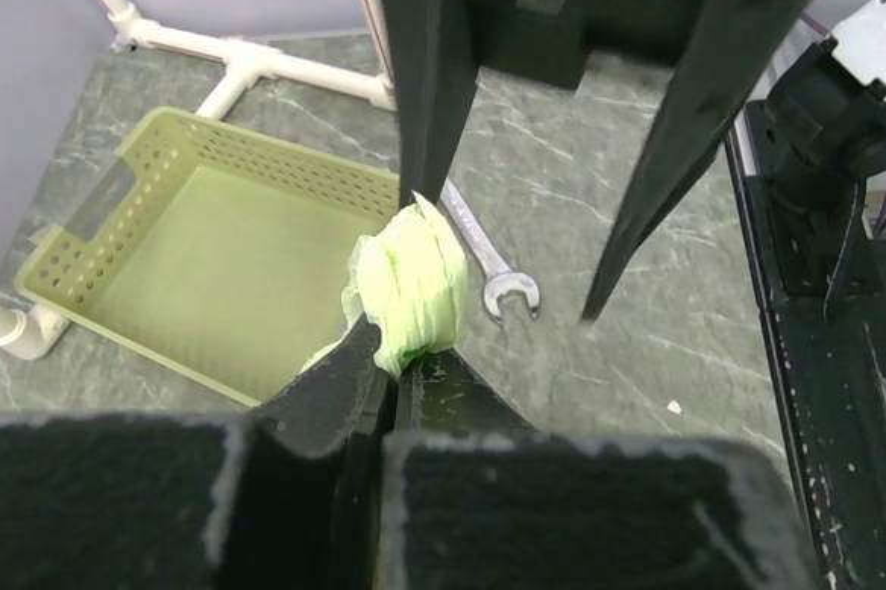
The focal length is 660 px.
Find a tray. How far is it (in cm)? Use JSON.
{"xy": [193, 263], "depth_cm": 61.7}
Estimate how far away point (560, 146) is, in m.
0.63
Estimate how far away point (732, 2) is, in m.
0.15
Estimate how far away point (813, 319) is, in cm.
50.3
